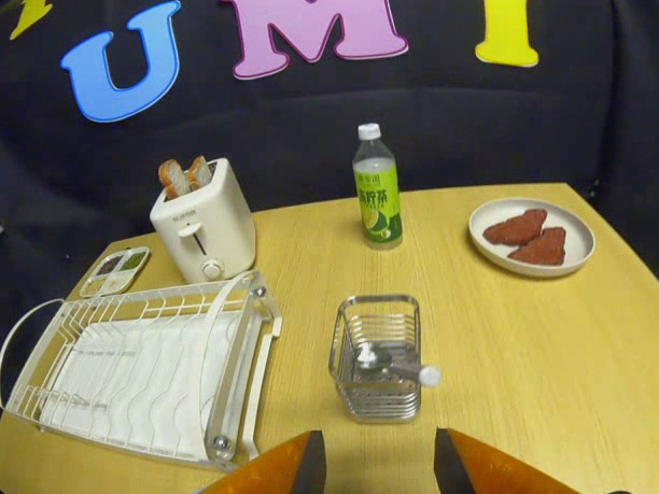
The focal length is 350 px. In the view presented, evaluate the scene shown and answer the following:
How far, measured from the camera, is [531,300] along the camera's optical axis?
0.379 metres

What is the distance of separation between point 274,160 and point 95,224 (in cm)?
54.7

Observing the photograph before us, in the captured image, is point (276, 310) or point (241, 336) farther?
point (276, 310)

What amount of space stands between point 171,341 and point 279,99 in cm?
55.2

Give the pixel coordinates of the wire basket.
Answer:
(376, 358)

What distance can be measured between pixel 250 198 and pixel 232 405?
583mm

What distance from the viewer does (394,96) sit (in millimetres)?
663

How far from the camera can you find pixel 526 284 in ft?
1.330

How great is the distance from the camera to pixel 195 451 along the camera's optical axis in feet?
0.683

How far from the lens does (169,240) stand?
48.8 cm

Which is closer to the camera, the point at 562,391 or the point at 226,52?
the point at 562,391

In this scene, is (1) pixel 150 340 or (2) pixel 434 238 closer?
(1) pixel 150 340

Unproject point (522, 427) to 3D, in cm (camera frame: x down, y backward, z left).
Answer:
(18.3, -24.1, -17.1)

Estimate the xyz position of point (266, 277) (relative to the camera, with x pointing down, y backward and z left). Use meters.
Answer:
(0.052, -0.543, 0.099)

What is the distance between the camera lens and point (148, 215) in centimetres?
81.6

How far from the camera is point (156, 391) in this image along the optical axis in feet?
1.202

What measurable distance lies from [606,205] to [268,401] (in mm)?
1003

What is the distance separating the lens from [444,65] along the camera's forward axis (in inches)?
24.20
